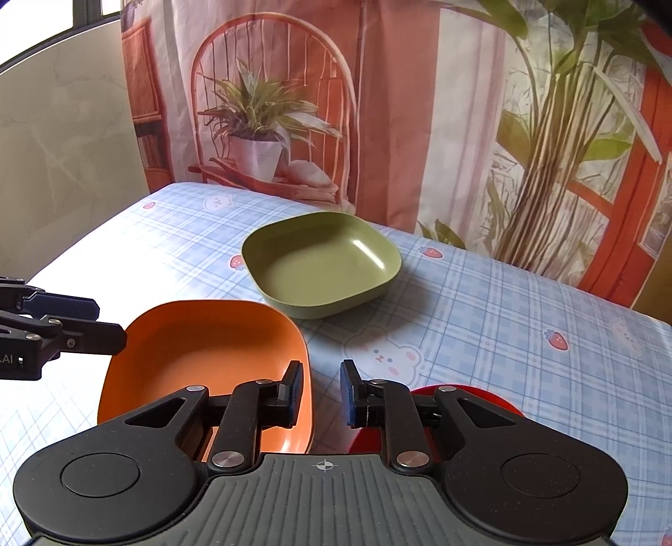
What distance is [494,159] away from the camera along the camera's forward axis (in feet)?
1.151

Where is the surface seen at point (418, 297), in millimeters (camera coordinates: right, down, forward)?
(99, 5, 306)

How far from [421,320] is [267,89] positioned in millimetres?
460

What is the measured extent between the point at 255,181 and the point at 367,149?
0.845 ft

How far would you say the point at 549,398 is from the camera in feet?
0.680

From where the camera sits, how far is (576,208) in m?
0.306

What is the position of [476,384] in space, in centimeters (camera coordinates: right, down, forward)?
(12.9, 7.5, 22.9)

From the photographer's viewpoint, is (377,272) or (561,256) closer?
(377,272)

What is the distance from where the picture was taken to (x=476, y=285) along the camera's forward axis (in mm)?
318

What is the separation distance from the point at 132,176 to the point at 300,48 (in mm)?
866

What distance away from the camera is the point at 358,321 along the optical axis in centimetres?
28.5

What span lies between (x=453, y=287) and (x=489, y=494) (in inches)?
11.79

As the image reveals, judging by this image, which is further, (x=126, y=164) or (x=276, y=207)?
(x=126, y=164)

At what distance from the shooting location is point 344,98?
1.344 feet

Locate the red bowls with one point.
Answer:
(498, 401)

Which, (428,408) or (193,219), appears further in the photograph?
(193,219)

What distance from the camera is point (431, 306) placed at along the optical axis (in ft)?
0.971

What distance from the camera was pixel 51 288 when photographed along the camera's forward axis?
1.184ft
